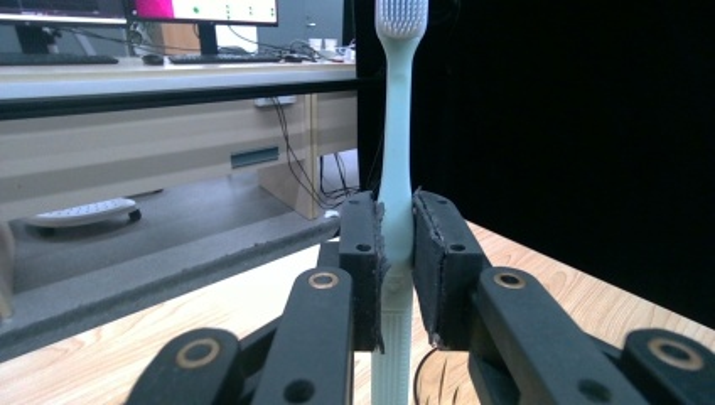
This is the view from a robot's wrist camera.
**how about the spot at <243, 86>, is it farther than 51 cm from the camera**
Yep

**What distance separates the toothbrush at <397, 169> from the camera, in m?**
Roughly 0.10 m.

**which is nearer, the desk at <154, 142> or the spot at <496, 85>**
The spot at <496, 85> is closer.

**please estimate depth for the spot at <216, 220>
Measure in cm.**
Approximately 177 cm.

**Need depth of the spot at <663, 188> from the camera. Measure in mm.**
Estimated at 780 mm.

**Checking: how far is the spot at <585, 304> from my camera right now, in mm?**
It's about 402 mm away.

